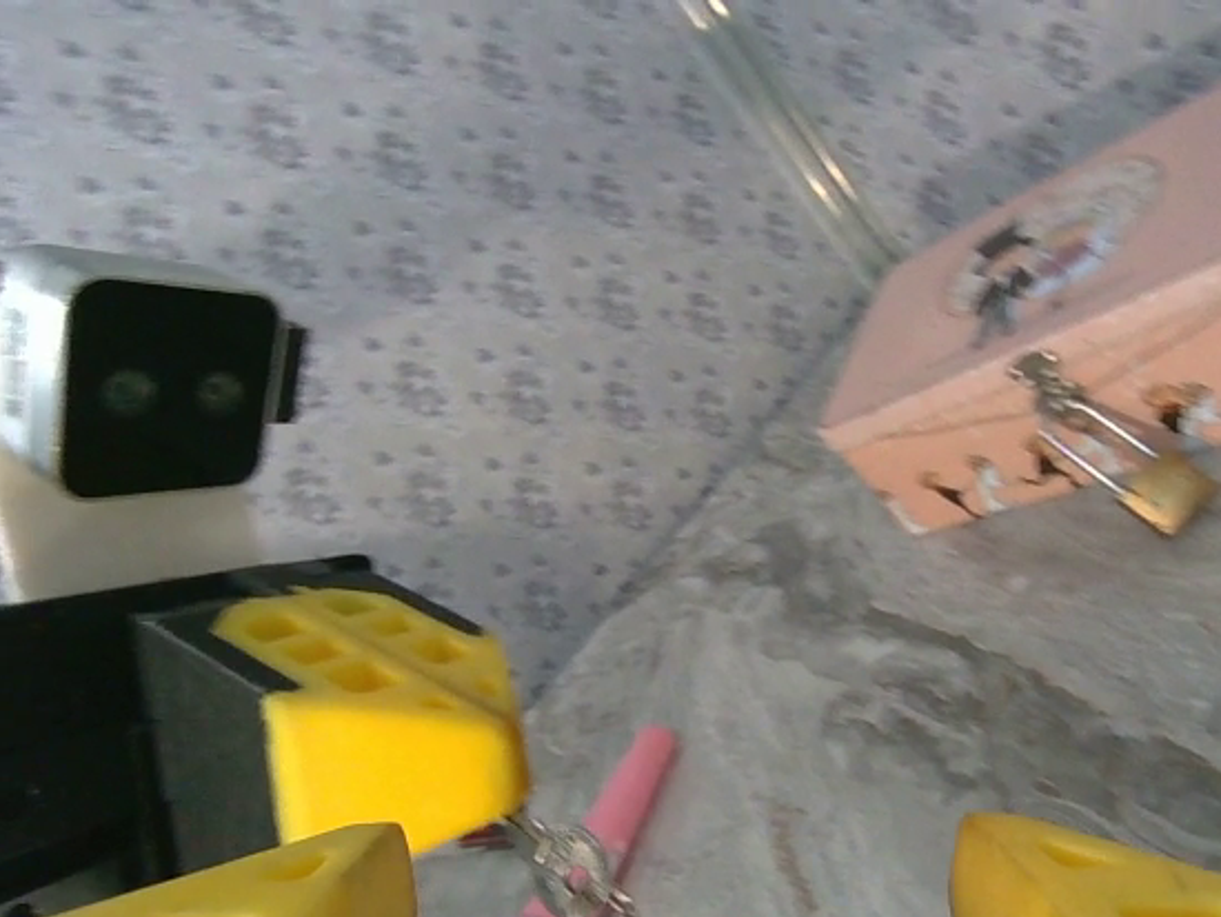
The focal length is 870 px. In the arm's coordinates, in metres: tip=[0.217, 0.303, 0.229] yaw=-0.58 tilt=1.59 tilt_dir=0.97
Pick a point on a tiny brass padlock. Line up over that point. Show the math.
Tiny brass padlock: pixel (1159, 485)
Going straight down, the gripper lands: below the image
Error right in the image: about 0.114 m
Error up in the image: about 0.260 m
Image right, in the arm's axes = (cos(yaw), sin(yaw)) = (cos(-0.58), sin(-0.58)) = (0.836, -0.548)
Image up, in the arm's axes = (-sin(yaw), cos(yaw)) = (0.548, 0.836)
Move = error right * image right + error up * image up = 0.114 * (0.836, -0.548) + 0.260 * (0.548, 0.836) = (0.238, 0.155) m
Goal = tip + move = (0.217, 0.303) + (0.238, 0.155) = (0.455, 0.458) m
Length of the move = sqrt(0.238^2 + 0.155^2) = 0.284 m
Lined up already (within 0.02 m)? 0.284 >= 0.02, so no
